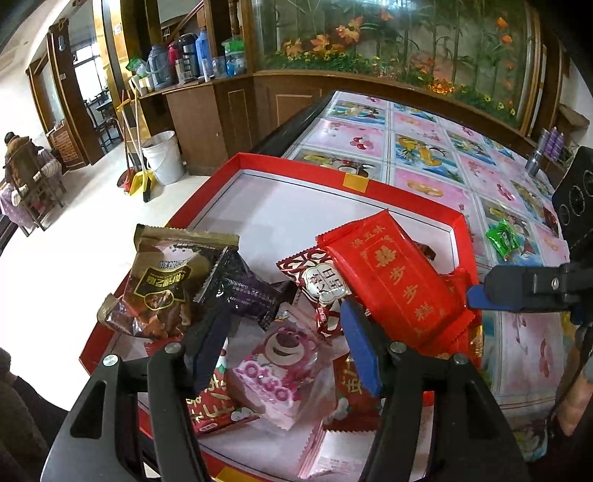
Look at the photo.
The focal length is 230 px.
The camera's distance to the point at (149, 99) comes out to 131.7 cm.
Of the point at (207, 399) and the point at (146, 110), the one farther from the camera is the point at (146, 110).
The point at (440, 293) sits 11.9 cm from the camera.
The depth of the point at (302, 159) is 30.9 cm.
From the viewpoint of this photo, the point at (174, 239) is 15.2 cm away.
